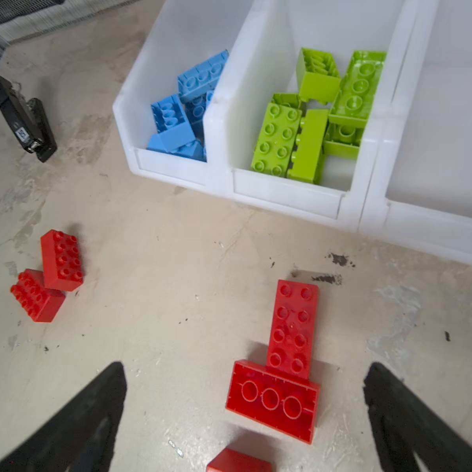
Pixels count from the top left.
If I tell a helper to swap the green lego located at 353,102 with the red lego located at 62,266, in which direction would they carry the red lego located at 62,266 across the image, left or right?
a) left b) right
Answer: b
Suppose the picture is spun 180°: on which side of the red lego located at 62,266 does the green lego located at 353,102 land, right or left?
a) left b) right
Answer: a
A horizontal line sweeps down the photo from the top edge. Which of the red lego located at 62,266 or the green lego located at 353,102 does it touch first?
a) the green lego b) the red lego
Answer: a
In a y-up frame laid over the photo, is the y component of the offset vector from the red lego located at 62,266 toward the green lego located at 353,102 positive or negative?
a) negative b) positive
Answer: b
